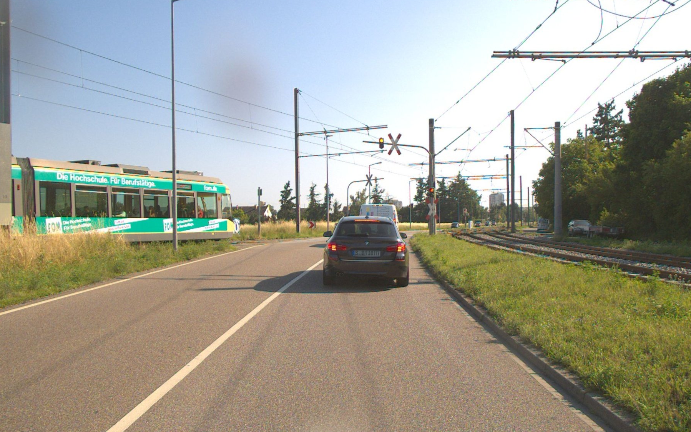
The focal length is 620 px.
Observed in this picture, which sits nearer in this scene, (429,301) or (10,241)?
(429,301)

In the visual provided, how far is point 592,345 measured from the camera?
6.27 meters

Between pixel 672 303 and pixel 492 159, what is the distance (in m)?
60.9

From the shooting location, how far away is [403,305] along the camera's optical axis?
10.7 metres

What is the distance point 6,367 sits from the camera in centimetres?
622

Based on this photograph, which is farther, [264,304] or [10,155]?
[10,155]

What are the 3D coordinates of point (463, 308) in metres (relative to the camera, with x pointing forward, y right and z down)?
(10.27, 1.96, 1.47)

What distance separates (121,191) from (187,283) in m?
14.1

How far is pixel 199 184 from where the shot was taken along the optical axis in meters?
30.7

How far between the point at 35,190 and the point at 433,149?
986 inches

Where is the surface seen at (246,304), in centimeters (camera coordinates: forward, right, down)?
(1054, -167, 143)

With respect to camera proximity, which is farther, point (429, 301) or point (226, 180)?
point (226, 180)

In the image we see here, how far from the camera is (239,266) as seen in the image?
699 inches

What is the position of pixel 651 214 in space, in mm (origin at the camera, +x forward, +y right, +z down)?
(40697, 20154, -119)

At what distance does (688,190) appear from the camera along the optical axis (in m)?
34.1

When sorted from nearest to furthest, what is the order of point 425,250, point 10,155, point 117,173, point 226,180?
point 10,155
point 425,250
point 117,173
point 226,180

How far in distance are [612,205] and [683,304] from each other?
140 ft

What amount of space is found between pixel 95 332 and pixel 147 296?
3434 mm

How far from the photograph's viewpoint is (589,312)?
772 cm

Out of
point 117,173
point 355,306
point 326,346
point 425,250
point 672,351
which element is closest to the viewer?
point 672,351

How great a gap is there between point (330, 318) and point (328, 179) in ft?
159

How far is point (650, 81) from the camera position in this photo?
42127 mm

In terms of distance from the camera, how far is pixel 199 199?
30.8 metres
